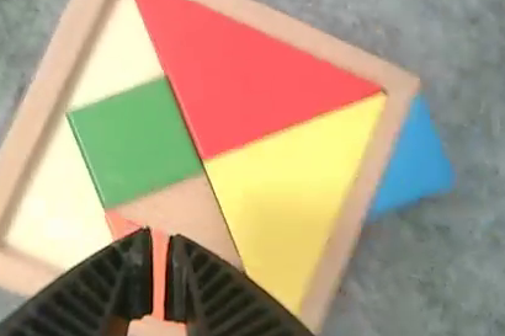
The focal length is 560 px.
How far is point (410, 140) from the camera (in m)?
0.193
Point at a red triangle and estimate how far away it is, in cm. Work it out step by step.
Location: (245, 85)
Edges: (199, 152), (255, 30)
Apparent size = √((255 − 199)² + (152 − 30)²) = 134 px
True size ≈ 4.6 cm
Distance from the camera = focal length × true size / apparent size = 560 × 4.6 / 134 = 19.2 cm
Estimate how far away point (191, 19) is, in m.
0.189
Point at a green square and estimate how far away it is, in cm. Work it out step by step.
Location: (132, 134)
Edges: (87, 162), (184, 122)
Apparent size = √((184 − 87)² + (162 − 122)²) = 105 px
True size ≈ 3.5 cm
Distance from the camera = focal length × true size / apparent size = 560 × 3.5 / 105 = 18.7 cm
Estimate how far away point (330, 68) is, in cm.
19.2
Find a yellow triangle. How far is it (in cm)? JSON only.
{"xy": [280, 186], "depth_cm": 18.8}
